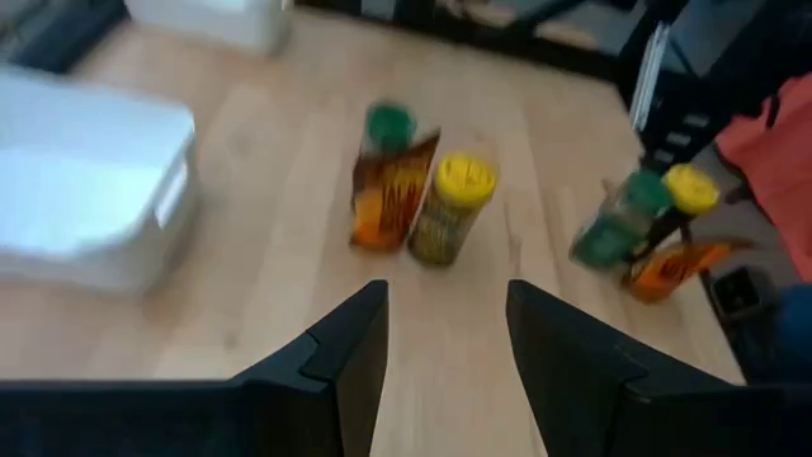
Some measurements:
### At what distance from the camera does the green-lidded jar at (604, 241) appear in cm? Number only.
40.3

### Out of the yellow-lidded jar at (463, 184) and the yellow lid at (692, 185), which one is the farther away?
yellow lid

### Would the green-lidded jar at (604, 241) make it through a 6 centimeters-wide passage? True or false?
True.

